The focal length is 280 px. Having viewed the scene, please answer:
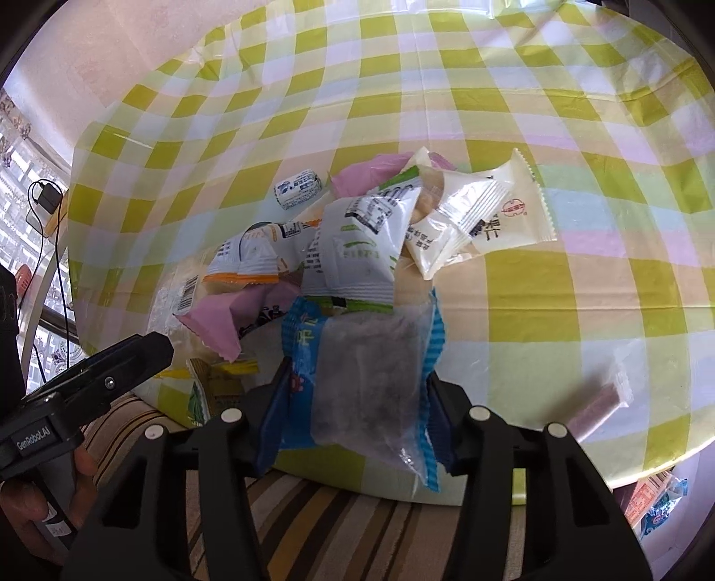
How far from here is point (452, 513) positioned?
0.10 m

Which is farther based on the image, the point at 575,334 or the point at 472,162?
the point at 472,162

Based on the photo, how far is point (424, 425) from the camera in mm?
91

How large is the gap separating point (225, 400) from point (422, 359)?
10.4 centimetres

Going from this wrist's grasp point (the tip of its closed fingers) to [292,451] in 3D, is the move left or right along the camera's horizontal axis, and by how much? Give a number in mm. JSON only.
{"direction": "left", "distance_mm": 37}

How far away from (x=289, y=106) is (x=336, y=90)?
0.07 meters

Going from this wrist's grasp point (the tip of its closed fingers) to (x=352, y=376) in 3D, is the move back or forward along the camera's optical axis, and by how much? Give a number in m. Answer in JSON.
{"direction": "back", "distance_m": 0.029}

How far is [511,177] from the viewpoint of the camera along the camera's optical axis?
0.415 feet

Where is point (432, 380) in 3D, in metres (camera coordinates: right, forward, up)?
(0.028, 0.096, -0.032)

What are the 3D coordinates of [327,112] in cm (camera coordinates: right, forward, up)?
(-3.3, 26.4, 20.8)

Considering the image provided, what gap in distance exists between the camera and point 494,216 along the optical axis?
0.12 m

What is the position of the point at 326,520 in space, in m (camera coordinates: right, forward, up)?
(-0.014, 0.100, -0.109)

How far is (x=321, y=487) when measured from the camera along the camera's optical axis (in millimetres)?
123

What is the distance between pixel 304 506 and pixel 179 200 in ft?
1.13

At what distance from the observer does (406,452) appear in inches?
3.49

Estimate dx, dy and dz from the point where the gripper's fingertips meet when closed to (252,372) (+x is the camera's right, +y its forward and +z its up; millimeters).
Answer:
(-59, 12, -7)

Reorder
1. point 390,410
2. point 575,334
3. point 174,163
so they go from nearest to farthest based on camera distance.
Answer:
point 390,410 → point 575,334 → point 174,163

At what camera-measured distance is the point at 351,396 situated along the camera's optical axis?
0.320ft

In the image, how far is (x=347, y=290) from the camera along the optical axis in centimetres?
11.6

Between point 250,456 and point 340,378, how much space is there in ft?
0.15

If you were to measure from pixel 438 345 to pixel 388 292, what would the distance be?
2.9cm

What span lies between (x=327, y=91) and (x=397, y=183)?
27.3 cm

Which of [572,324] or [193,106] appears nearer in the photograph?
[572,324]

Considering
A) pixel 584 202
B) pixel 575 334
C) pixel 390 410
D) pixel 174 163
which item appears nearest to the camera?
pixel 390 410

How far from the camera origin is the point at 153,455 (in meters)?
0.05

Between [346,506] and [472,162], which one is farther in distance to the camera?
[472,162]

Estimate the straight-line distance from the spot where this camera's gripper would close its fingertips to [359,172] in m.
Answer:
0.12
